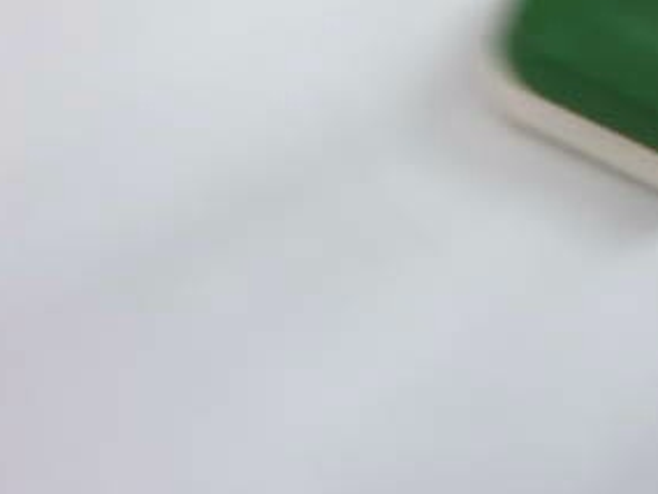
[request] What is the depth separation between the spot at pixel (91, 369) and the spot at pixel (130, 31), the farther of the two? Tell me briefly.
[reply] 0.052 meters.
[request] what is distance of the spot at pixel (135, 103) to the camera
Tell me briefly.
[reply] Roughly 0.372 meters.
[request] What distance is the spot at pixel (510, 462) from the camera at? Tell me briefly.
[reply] Depth: 0.333 meters.
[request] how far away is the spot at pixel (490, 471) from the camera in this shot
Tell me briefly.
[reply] Roughly 0.331 meters from the viewpoint.
